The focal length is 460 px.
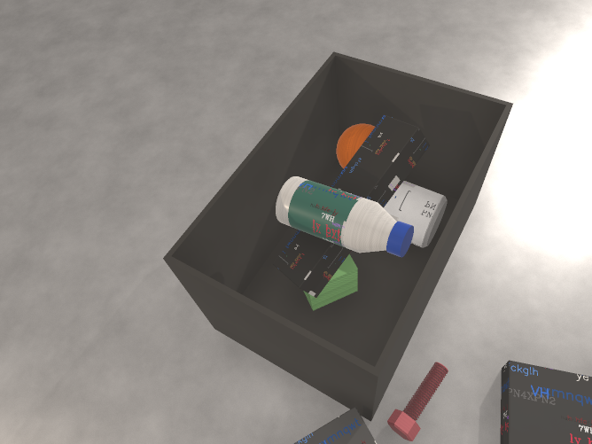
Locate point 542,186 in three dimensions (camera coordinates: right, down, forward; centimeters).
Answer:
(32.0, -4.6, 58.6)

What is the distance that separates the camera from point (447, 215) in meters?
0.574

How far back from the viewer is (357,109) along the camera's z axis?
1.829ft

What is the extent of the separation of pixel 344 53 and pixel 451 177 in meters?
0.336

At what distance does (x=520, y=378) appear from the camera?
0.434 m

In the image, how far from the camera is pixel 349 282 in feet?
1.652

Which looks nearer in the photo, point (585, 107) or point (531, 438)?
point (531, 438)

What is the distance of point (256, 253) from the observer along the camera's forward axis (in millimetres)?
534

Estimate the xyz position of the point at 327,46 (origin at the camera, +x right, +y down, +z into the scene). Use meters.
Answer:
(0.055, -0.305, 0.792)

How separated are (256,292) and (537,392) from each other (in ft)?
1.015

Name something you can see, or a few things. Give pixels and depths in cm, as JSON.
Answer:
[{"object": "bottle", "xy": [341, 218], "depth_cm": 40.7}, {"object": "bolt", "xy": [416, 404], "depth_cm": 44.2}, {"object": "box", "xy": [362, 179], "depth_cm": 45.7}]

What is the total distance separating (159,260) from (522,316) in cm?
43.8

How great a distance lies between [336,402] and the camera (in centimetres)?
46.9

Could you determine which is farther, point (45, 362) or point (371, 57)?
point (371, 57)

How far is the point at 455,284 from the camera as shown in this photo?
20.70 inches

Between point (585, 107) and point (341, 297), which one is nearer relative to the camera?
point (341, 297)

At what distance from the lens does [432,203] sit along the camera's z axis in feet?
1.667

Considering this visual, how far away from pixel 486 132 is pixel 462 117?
0.030m
